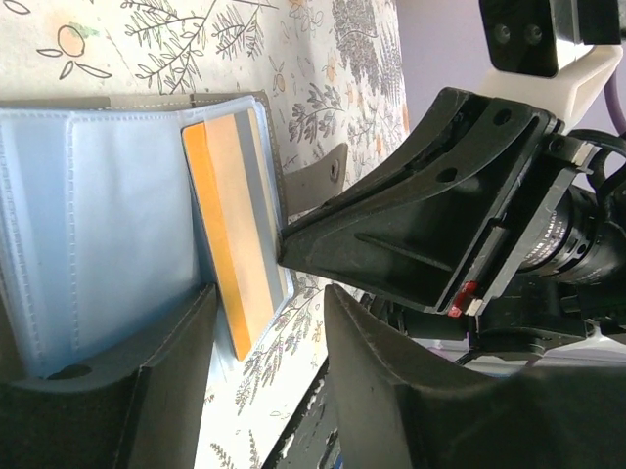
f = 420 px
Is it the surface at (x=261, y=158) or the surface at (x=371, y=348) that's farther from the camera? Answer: The surface at (x=261, y=158).
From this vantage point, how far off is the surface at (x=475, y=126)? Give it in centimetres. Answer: ~19.1 cm.
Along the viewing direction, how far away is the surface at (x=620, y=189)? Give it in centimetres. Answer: ~22.5 cm.
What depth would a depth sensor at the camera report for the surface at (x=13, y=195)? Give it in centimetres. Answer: ~7.9 cm.
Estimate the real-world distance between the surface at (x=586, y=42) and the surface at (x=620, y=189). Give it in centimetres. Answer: ~7.9 cm.
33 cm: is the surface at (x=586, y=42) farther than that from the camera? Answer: No.
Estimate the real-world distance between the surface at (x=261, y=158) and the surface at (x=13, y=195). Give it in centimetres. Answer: ~10.7 cm.
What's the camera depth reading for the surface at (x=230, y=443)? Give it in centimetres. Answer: ~16.6 cm.
